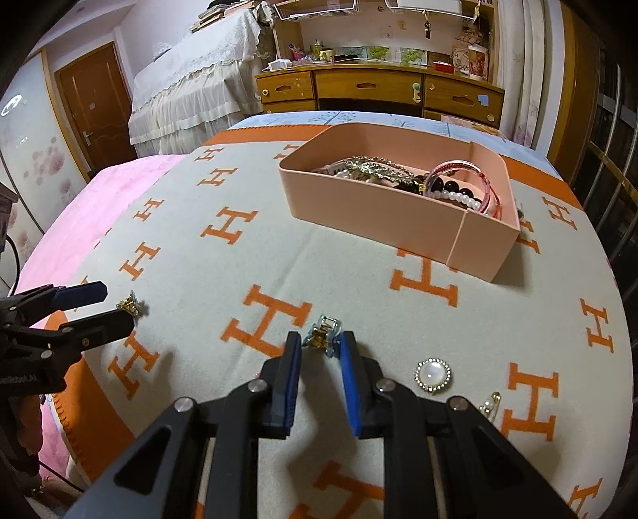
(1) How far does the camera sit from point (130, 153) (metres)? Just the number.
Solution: 1.621
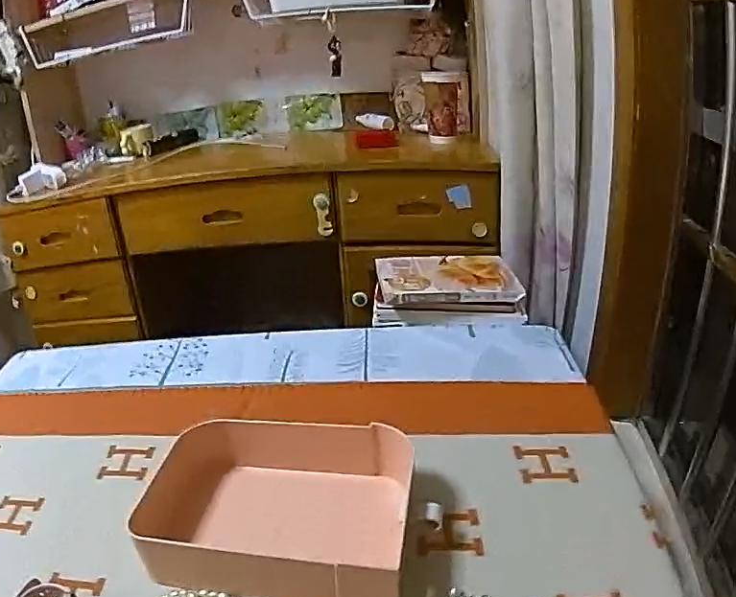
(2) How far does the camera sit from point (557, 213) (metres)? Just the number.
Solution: 1.156
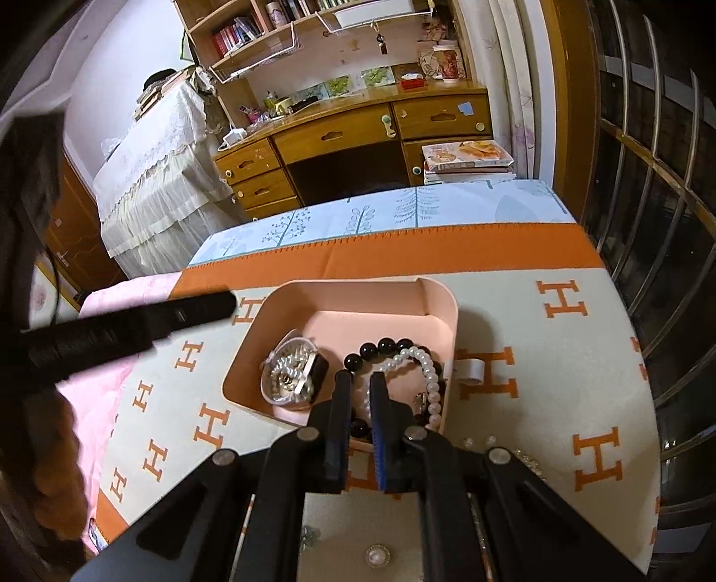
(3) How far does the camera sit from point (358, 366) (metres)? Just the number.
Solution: 0.221
